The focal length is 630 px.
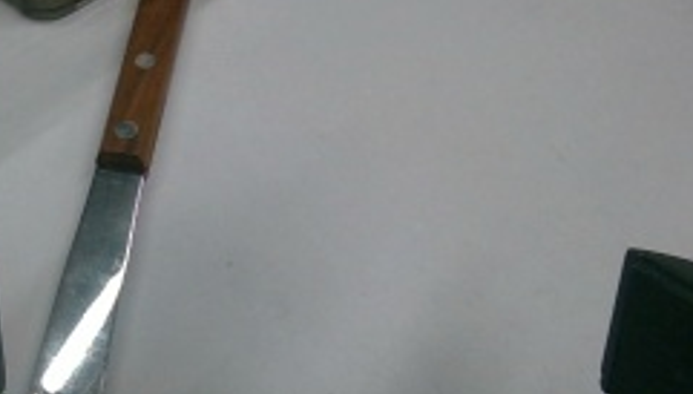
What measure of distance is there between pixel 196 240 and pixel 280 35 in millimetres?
86

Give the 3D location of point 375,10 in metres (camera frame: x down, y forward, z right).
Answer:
(-0.066, 0.227, 0.009)

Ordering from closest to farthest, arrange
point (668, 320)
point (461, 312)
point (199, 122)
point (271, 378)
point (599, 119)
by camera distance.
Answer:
point (668, 320), point (271, 378), point (461, 312), point (199, 122), point (599, 119)

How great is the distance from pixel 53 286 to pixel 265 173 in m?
0.063

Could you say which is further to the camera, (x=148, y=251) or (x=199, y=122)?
(x=199, y=122)

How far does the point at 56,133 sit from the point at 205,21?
0.221 ft

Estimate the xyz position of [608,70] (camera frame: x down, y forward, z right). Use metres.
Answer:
(-0.042, 0.229, 0.086)

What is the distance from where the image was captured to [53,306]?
0.132 metres

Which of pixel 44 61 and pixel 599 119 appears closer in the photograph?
pixel 44 61

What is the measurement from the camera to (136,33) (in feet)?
0.597

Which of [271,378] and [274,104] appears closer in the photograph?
[271,378]

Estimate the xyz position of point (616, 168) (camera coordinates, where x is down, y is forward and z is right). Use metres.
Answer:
(-0.008, 0.199, 0.078)

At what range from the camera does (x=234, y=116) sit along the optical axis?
0.599 feet

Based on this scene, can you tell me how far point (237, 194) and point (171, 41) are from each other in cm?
5.4

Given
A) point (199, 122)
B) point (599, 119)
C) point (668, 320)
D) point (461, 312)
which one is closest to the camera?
point (668, 320)

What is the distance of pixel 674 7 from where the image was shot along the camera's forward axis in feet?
0.858

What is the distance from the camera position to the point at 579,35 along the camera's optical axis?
0.785 feet

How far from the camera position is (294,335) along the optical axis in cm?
14.3

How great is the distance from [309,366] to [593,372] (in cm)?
6.7

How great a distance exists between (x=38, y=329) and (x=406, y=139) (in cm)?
11.4

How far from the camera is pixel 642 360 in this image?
86 mm

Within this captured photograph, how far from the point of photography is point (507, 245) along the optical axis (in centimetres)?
17.2

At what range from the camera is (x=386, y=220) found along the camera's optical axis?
170 millimetres
